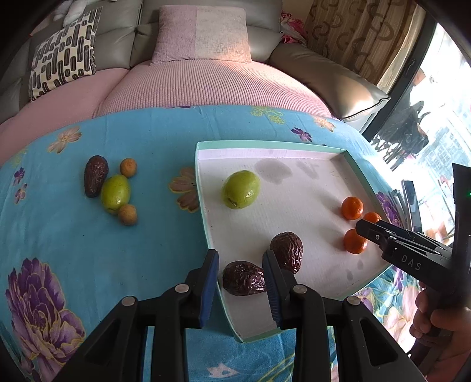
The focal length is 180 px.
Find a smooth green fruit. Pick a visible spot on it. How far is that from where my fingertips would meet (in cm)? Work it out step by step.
Where the fingertips would meet: at (238, 254), depth ≈ 13.1 cm
Smooth green fruit: at (240, 189), depth ≈ 18.7 cm
Ahead = object depth - fingertip depth = 18.7 - 13.1 = 5.6 cm
Right of the fingertips ≈ 0.2 cm
Down from the fingertips ≈ -5.3 cm
Straight-line distance = √(ahead² + right² + down²) = √(5.6² + 0.2² + (-5.3)²) = 7.7 cm
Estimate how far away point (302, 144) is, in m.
0.275
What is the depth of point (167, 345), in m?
0.042
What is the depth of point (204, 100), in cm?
37.1
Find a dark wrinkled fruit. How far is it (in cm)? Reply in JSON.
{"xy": [95, 175], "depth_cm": 17.6}
